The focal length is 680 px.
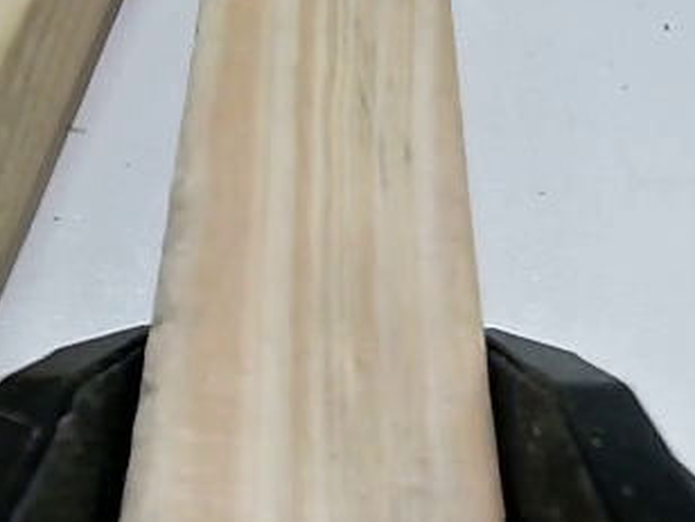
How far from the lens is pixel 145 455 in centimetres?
6.9

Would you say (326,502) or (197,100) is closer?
(326,502)

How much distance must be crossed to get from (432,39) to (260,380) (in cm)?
6.3

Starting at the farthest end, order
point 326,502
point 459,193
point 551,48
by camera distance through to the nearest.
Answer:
point 551,48
point 459,193
point 326,502

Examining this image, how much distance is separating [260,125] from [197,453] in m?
0.047

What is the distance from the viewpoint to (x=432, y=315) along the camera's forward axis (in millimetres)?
82

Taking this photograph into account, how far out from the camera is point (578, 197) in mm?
111

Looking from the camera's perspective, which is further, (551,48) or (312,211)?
(551,48)

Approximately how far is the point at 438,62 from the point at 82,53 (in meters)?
0.061

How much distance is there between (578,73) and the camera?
124 mm

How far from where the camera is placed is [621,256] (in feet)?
0.348

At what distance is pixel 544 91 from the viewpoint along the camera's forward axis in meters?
0.122

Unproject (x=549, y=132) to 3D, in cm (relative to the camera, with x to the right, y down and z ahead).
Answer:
(3.4, -2.1, 11.8)

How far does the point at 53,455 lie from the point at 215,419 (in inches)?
0.66

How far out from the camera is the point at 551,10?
0.132 metres

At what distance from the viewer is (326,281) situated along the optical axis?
8.3 centimetres

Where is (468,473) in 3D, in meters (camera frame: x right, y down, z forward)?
(0.013, 0.022, 0.071)

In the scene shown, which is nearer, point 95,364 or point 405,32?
point 95,364

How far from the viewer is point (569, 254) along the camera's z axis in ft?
0.347

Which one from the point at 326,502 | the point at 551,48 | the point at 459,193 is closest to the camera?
the point at 326,502

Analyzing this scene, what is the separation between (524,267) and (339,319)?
37 mm

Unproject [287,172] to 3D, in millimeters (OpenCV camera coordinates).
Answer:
(-8, -12, 92)

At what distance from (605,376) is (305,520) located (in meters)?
0.035
